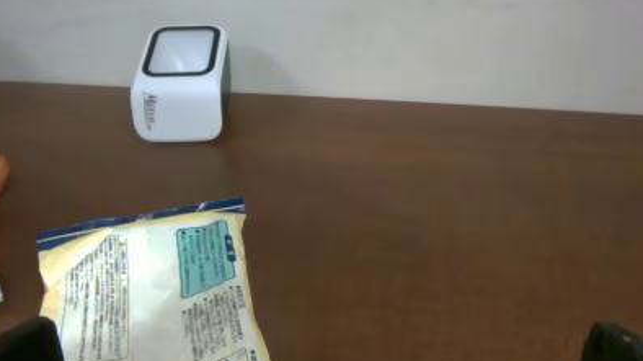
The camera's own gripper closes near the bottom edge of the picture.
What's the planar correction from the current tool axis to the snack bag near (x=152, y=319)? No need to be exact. Left by 9 cm and down by 13 cm
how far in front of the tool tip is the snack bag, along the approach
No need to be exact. Around 15 cm
